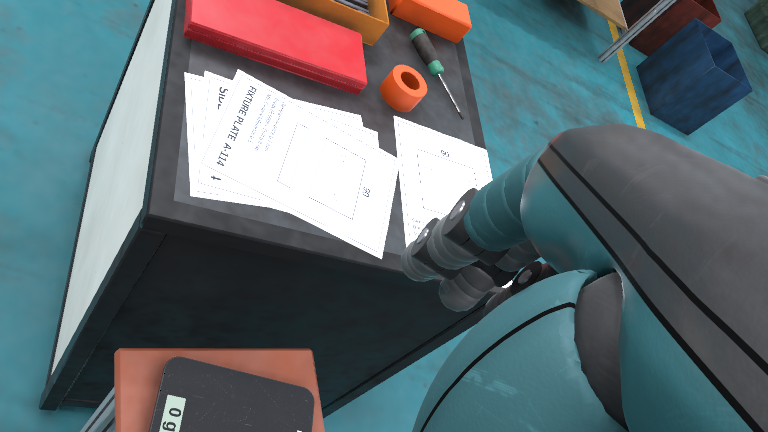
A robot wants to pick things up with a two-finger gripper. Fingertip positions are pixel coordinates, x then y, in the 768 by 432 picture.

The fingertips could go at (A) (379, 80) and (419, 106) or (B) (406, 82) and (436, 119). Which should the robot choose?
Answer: A

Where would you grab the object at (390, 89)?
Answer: [[381, 74], [419, 108]]

